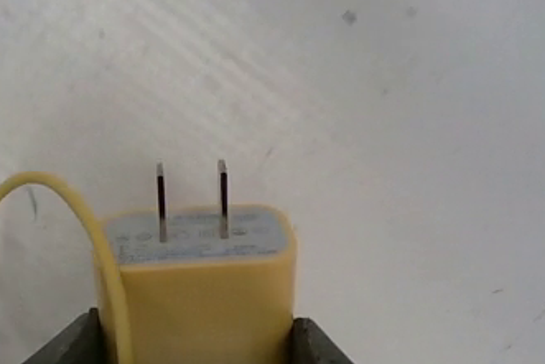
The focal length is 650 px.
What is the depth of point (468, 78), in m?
0.23
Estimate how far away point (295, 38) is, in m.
0.21
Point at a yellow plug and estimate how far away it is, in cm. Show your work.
Location: (209, 270)
Opposite edges: (129, 301), (293, 282)
Apparent span = √((293 − 129)² + (301 − 282)²) = 165 px
Actual span ≈ 3.3 cm
Depth = focal length × actual span / apparent span = 650 × 3.3 / 165 = 13.0 cm
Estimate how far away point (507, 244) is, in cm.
25.1
